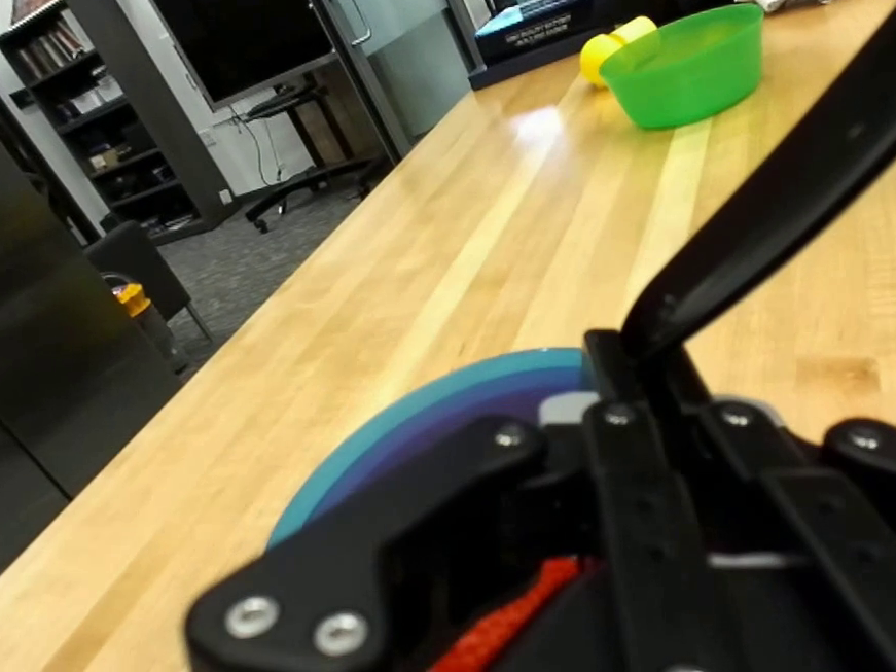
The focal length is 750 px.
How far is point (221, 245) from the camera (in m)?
5.20
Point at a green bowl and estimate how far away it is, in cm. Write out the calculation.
Pixel: (685, 71)
Endpoints: (617, 99), (761, 41)
Size in the image = √((761 - 617)² + (99 - 41)²) = 155 px
Physical size ≈ 10.2 cm
Depth = focal length · physical size / size in the image = 750 · 10.2 / 155 = 49.4 cm
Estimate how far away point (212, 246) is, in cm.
531.0
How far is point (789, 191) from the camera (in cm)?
10.9
